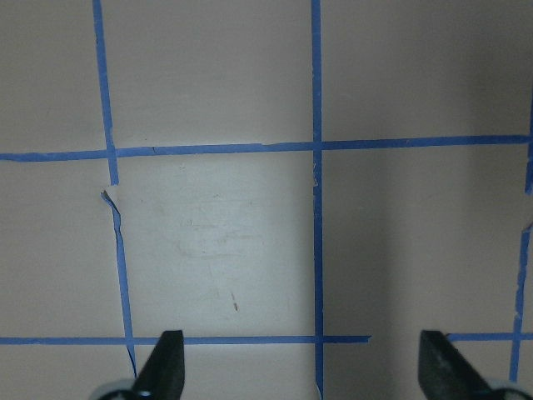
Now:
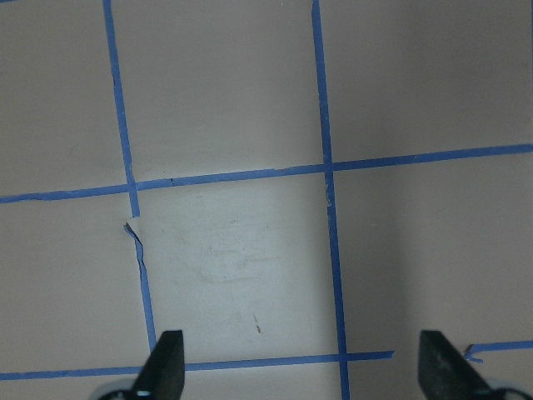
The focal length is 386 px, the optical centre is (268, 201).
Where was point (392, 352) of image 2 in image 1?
[369, 337]
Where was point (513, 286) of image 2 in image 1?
[494, 278]
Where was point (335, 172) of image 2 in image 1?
[323, 151]
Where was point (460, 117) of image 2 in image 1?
[456, 103]
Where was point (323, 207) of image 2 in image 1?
[309, 186]
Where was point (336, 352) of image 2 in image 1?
[313, 333]
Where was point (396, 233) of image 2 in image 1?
[382, 218]
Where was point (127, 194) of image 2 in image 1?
[105, 160]
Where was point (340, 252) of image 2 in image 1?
[323, 233]
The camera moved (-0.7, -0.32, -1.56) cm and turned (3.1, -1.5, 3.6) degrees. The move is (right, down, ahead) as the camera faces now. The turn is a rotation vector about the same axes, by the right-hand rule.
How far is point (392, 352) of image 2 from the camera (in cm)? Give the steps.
In image 1: (369, 337)
Lens distortion: small
Corrected for the turn = (369, 337) rotated by (-3.1, 1.5, -3.6) degrees = (391, 355)
Shift in y = 355 - 352 = 3 px, too small to triangulate
Estimated depth ≈ 48.5 cm
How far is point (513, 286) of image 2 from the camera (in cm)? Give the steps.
In image 1: (494, 278)
Lens distortion: small
Corrected for the turn = (494, 278) rotated by (-3.1, 1.5, -3.6) degrees = (516, 286)
Shift in x = 516 - 513 = 3 px, too small to triangulate
Estimated depth ≈ 46.5 cm
